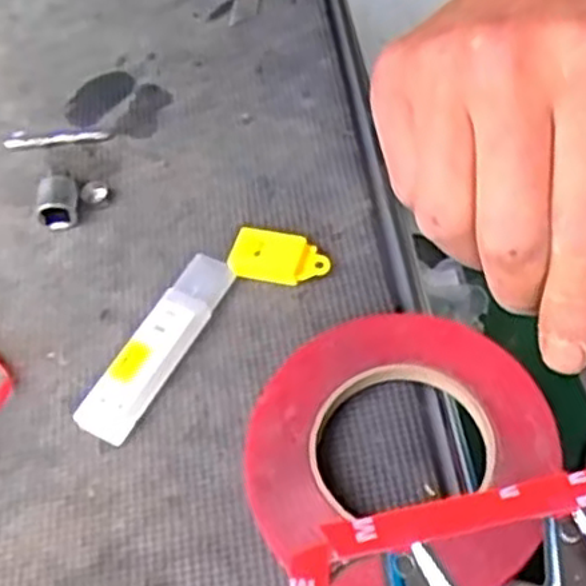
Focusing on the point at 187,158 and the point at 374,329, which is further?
the point at 187,158

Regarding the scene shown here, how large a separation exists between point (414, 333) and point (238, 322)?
0.298ft

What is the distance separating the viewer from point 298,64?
550mm

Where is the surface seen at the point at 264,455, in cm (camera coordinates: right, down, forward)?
(-1.2, 7.2, 39.6)

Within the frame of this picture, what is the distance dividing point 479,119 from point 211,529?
236 mm

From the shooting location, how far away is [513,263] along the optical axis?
0.757ft

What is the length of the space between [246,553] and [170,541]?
3.4cm

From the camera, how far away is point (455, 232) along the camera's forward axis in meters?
0.239

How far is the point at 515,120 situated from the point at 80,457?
27.8cm

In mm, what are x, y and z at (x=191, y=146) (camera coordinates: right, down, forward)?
(-61, -88, 523)

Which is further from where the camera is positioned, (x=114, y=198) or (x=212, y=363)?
(x=114, y=198)

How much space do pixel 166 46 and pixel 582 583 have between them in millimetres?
446

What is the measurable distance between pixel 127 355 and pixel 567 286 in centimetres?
25.2

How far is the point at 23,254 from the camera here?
49.3 centimetres

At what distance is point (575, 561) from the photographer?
241 millimetres

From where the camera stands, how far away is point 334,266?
0.456 meters

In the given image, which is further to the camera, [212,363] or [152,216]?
[152,216]

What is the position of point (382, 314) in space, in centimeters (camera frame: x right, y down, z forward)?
(4.5, 1.1, 43.9)

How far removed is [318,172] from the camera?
1.636 feet

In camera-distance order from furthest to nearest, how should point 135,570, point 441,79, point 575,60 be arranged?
point 135,570 > point 441,79 > point 575,60

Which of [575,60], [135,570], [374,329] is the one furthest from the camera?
[374,329]

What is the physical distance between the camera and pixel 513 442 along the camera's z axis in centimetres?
38.4

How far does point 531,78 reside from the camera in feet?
0.725
